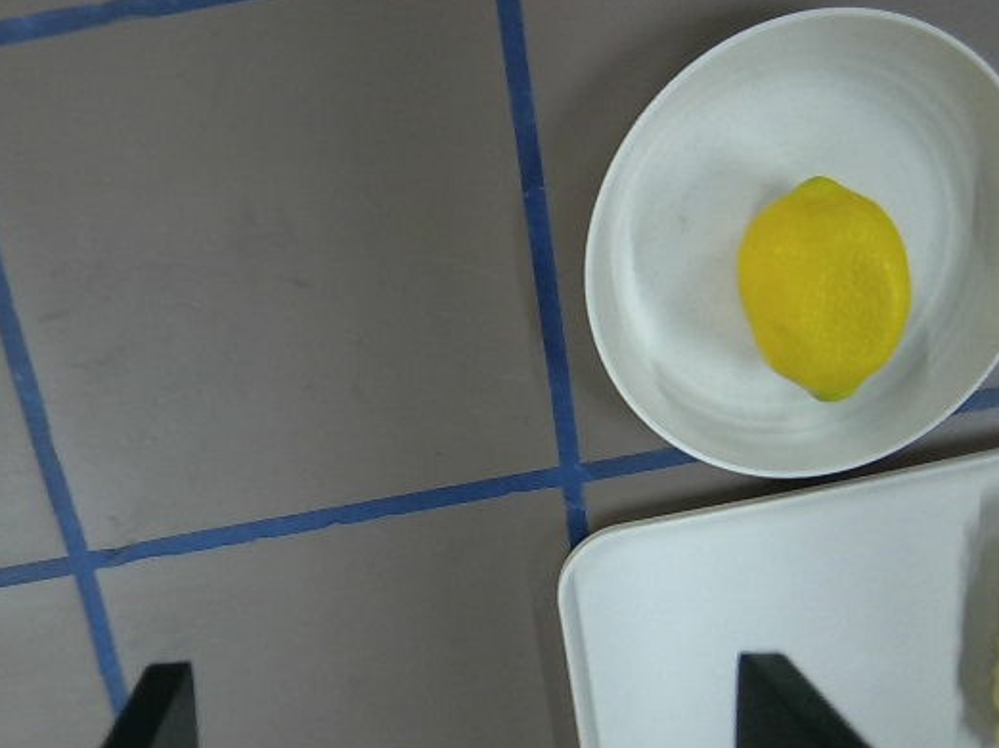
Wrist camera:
Prompt: Taking rightward in the camera view as positive, is the sideways position of the lemon near (x=821, y=253) minus that of the gripper positive or negative?
Response: positive

Prompt: If the bowl near (x=873, y=100) were pushed sideways toward the image's middle, would it go right or left?
Response: left

Prompt: Moving sideways, through which edge could the lemon near (x=821, y=253) leave the frame only after the longer trip: right or left?
Response: left

